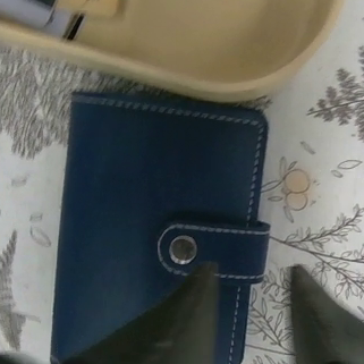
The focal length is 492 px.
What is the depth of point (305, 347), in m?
0.094
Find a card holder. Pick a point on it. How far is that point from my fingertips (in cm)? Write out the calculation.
Where the fingertips would meet: pixel (250, 276), depth ≈ 14.9 cm
Card holder: pixel (142, 199), depth ≈ 17.8 cm
Forward = object depth − fingertip depth = 17.8 − 14.9 = 2.9 cm
Right of the fingertips ≈ -3.9 cm
Down from the fingertips ≈ -2.4 cm
Distance = √(forward² + right² + down²) = √(2.9² + (-3.9)² + (-2.4)²) = 5.4 cm
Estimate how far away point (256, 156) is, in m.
0.178
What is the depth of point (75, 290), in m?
0.182
